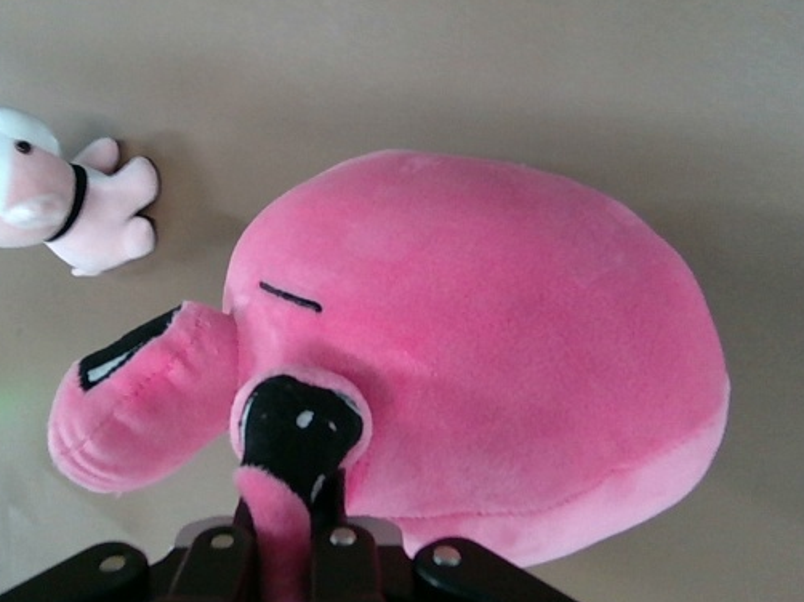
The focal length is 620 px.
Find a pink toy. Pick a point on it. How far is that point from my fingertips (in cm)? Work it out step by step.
Where the fingertips would meet: at (298, 489), depth ≈ 16.4 cm
Pink toy: at (514, 341), depth ≈ 16.0 cm
Ahead = object depth - fingertip depth = 16.0 - 16.4 = -0.4 cm
Right of the fingertips ≈ 5.6 cm
Down from the fingertips ≈ -4.0 cm
Total distance = √(ahead² + right² + down²) = √((-0.4)² + 5.6² + (-4.0)²) = 6.9 cm
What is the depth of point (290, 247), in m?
0.18
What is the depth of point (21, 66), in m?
0.66
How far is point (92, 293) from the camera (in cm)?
67.0
